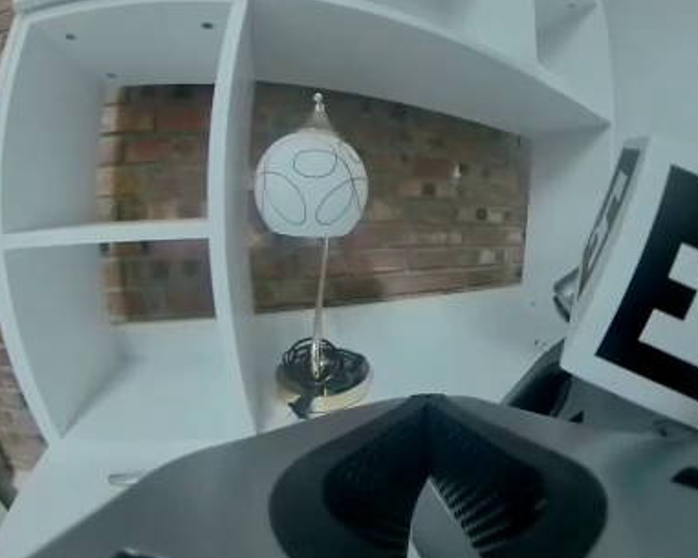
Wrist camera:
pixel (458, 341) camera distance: 21.9 inches
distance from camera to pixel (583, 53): 14.5 inches
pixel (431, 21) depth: 18.0 inches
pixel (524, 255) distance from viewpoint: 26.4 inches
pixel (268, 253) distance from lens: 22.7 inches
